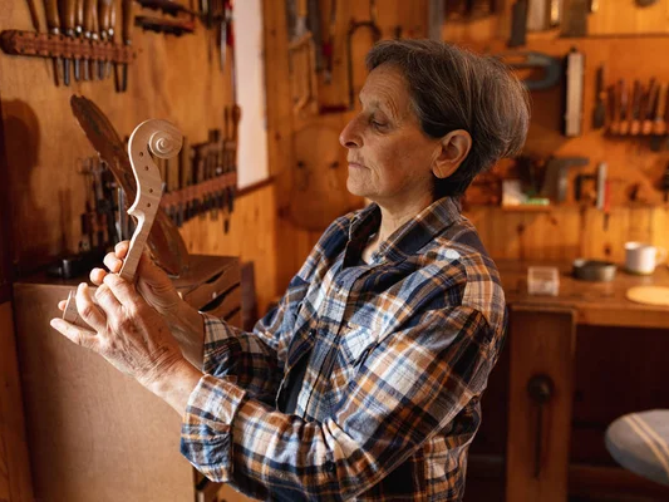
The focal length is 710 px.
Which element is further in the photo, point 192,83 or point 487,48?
point 487,48

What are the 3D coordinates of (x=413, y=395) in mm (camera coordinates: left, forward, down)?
(-113, 1016, 207)

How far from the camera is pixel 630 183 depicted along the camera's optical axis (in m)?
3.22

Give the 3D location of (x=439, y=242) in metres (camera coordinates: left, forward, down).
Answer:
(-0.18, 1.20, -0.01)

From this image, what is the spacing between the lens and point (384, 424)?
101cm

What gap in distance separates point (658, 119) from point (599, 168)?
1.04ft

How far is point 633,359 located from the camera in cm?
320

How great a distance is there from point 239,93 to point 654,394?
228cm

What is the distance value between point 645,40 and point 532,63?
1.62 ft

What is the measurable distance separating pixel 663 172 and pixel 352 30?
1595 mm

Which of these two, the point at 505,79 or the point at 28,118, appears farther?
the point at 28,118

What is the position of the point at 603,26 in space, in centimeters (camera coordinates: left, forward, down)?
(-119, 314, -99)

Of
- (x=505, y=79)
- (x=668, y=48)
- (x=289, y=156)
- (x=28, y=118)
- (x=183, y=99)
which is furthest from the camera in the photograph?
(x=289, y=156)

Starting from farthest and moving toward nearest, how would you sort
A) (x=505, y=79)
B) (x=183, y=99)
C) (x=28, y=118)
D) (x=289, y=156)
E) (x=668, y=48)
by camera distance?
1. (x=289, y=156)
2. (x=668, y=48)
3. (x=183, y=99)
4. (x=28, y=118)
5. (x=505, y=79)

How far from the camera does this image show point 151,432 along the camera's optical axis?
158 centimetres

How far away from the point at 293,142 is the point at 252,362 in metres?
2.35

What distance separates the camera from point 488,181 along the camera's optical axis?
3.34m

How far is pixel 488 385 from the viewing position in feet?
10.5

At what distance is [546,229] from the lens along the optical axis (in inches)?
132

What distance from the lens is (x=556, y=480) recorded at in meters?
2.66

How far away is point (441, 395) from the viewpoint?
3.38 ft

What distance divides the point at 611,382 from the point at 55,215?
8.32ft
